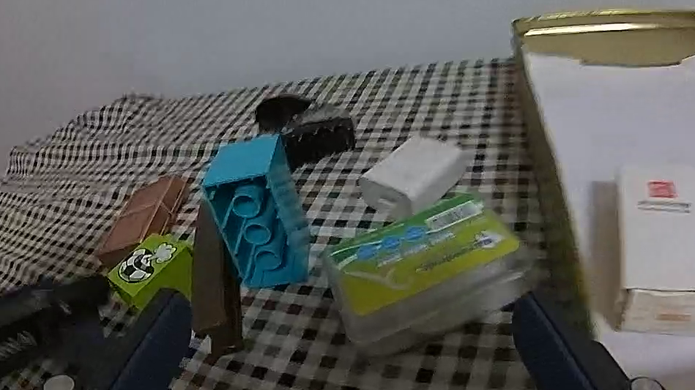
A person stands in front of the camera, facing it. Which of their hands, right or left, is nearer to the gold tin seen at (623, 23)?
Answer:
left
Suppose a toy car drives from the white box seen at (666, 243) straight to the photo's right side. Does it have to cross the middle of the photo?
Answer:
no
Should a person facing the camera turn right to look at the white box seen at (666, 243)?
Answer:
no
